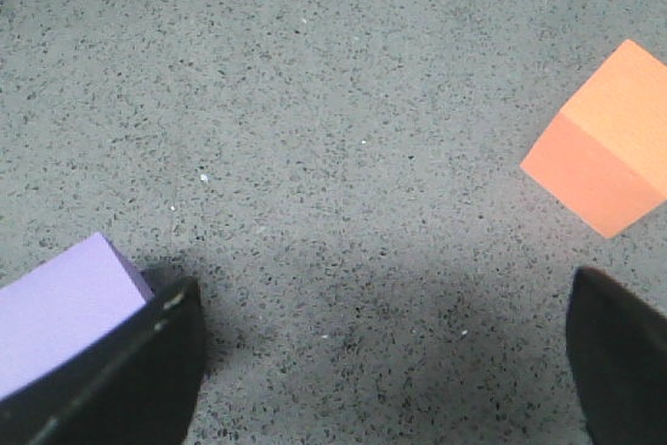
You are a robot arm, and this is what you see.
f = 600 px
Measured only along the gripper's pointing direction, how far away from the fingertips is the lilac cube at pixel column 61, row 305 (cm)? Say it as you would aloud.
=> Eight centimetres.
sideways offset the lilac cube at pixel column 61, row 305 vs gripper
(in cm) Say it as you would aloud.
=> Left by twelve centimetres.
